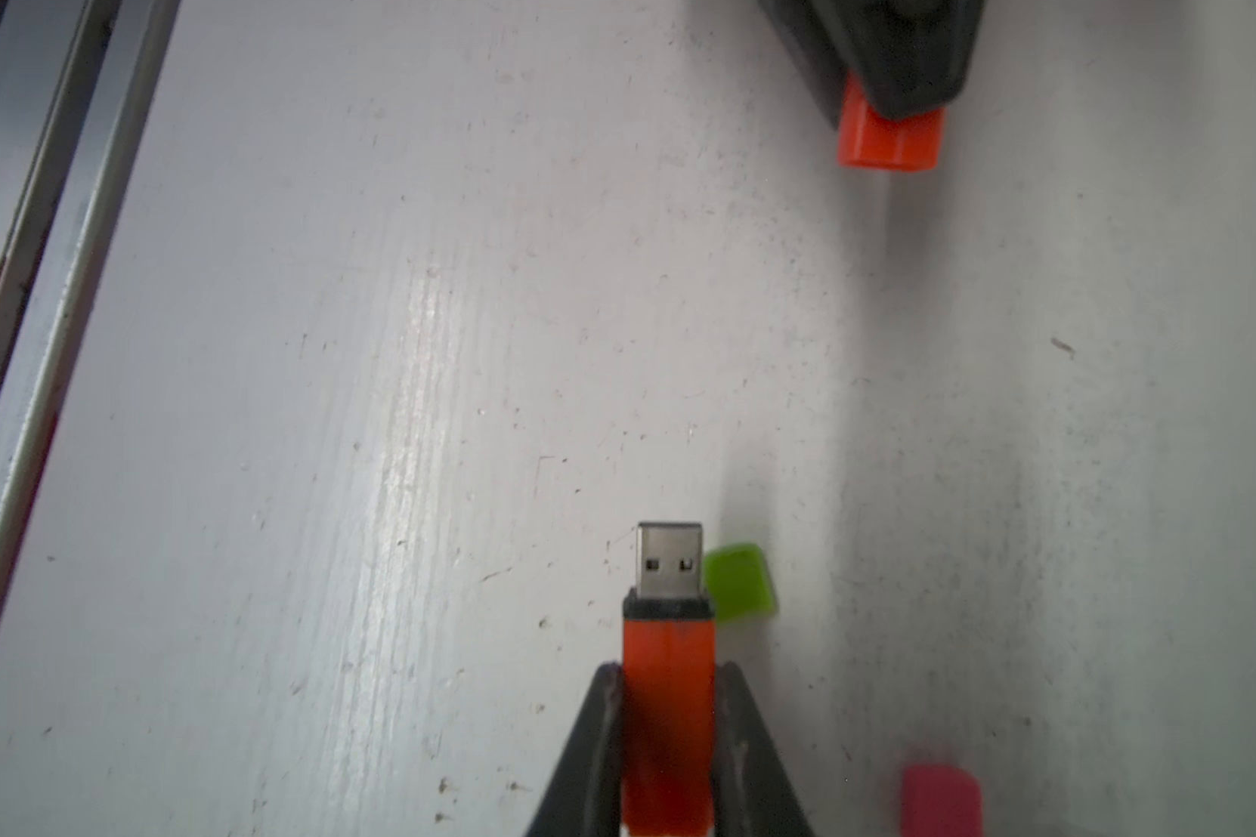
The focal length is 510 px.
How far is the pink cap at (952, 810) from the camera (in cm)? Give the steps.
Physical size ≈ 2.1 cm
Edges: (900, 810), (982, 810)
Apparent size = 982 - 900 = 82 px
Depth = focal length × physical size / apparent size = 510 × 2.1 / 82 = 13.1 cm
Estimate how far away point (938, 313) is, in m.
0.162
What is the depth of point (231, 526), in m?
0.134
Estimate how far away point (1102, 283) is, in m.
0.170
